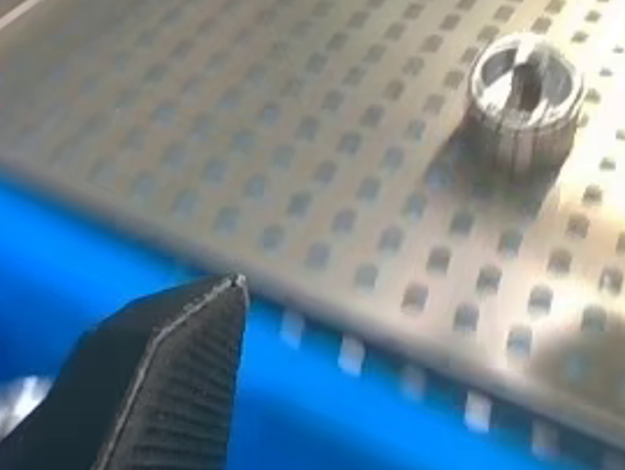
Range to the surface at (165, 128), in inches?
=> 11.5 inches
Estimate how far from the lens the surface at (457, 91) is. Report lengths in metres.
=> 0.296 metres
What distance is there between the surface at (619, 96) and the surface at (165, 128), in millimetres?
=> 147 millimetres
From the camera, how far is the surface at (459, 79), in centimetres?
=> 30.1 centimetres
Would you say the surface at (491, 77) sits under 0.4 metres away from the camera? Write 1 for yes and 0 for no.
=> 1
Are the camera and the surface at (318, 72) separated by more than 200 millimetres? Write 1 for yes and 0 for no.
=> 1
